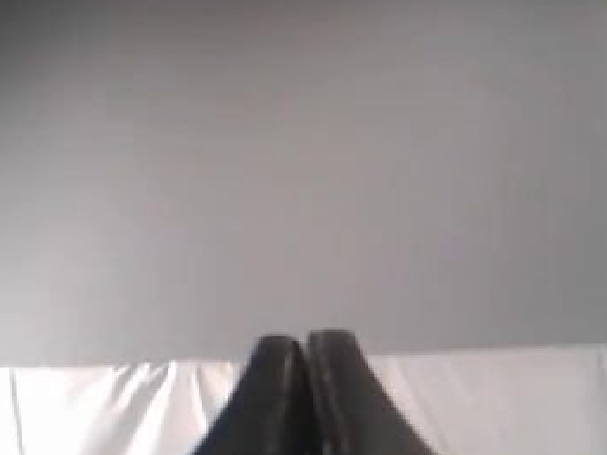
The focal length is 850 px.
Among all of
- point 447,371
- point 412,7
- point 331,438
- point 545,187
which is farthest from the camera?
point 412,7

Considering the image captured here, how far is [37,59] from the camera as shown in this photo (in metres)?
1.120

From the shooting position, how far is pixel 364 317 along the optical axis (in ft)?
2.934

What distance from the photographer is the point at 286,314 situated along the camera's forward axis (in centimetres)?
90.5

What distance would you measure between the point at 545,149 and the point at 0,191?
0.642 metres

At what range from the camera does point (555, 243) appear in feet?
3.006

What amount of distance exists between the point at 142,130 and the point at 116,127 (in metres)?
0.034

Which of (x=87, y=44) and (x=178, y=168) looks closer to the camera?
(x=178, y=168)

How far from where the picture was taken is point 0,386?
92.4cm

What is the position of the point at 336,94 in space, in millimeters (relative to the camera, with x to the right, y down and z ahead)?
(41, -165, 1043)

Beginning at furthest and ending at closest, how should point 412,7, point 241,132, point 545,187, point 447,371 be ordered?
point 412,7, point 241,132, point 545,187, point 447,371

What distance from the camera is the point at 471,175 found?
96.8 centimetres

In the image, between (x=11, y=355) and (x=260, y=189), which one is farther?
(x=260, y=189)

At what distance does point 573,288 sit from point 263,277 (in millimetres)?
323

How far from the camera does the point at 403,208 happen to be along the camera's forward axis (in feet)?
3.129

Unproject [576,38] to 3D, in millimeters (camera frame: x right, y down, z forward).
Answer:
(341, -235, 1056)

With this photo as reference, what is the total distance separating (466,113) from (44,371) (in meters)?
0.557

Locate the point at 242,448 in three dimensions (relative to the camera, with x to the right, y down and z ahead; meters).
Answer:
(-0.006, 0.022, 0.087)

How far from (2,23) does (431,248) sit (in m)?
0.674

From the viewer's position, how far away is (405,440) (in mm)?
88

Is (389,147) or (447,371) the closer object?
(447,371)

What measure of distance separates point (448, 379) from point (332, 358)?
0.773 metres

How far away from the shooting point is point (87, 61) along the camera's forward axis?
111.0 cm
